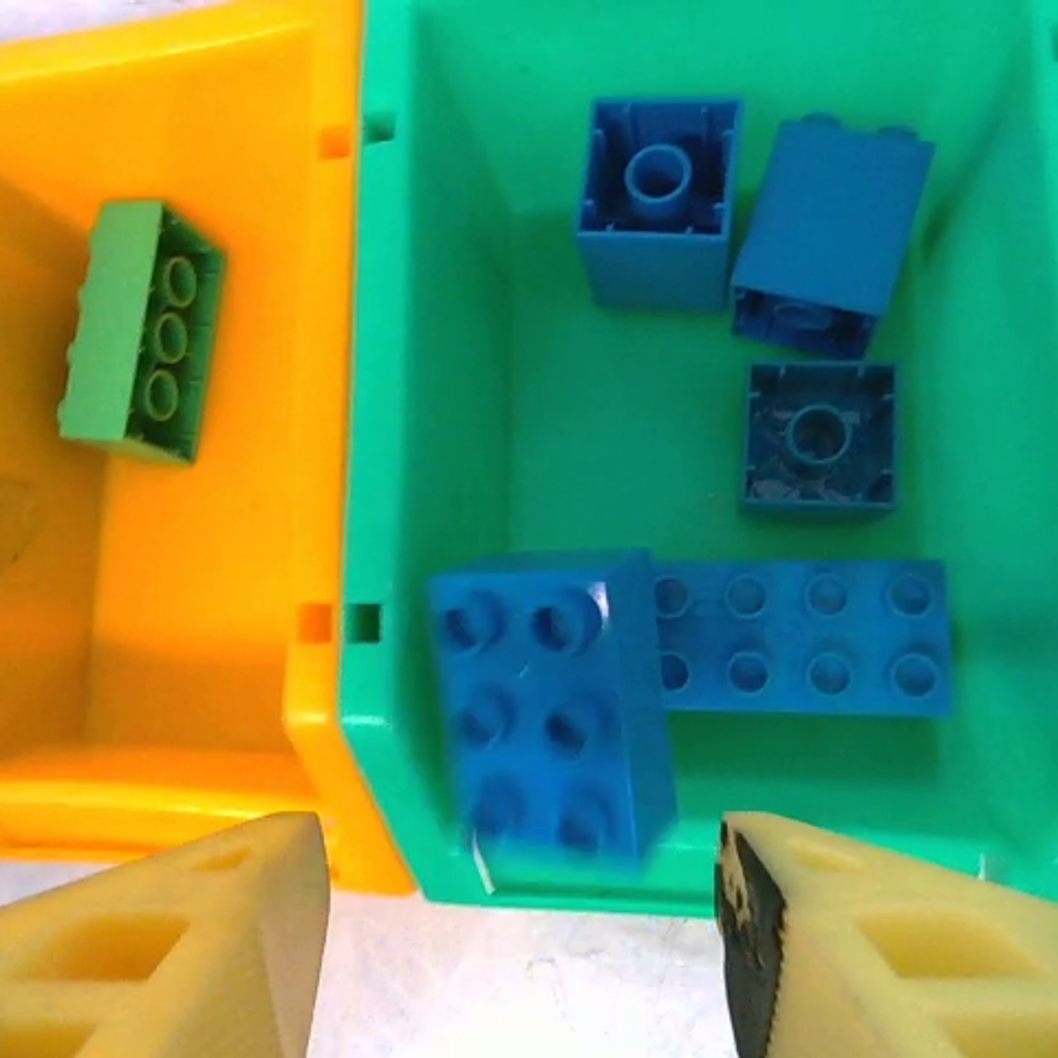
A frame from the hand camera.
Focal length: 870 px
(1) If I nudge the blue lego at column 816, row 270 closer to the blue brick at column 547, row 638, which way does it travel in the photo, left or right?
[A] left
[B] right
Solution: A
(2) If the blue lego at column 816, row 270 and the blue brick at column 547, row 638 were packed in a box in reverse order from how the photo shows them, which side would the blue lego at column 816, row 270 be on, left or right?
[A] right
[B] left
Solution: B
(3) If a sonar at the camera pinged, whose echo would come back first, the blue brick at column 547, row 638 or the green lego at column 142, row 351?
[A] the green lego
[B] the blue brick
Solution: B
